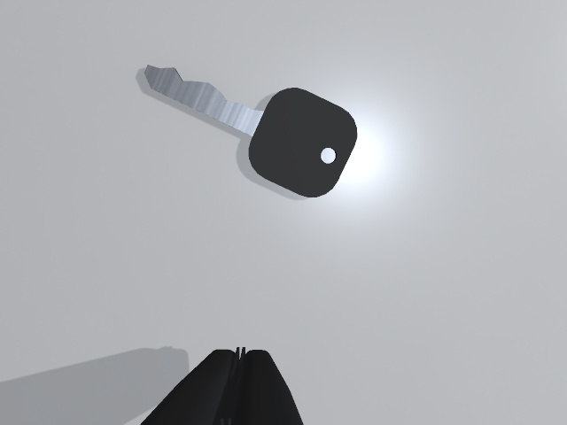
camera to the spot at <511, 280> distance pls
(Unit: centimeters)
Maybe 13.2 centimeters.
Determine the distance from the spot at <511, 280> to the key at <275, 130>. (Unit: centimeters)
Around 7.3 centimeters, point to point.
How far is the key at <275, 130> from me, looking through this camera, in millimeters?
124 millimeters from the camera.
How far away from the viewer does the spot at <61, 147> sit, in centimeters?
It's 12.7 centimeters away.
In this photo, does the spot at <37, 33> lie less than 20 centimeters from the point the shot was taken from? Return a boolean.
True
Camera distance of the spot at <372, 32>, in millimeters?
125 millimeters or so.
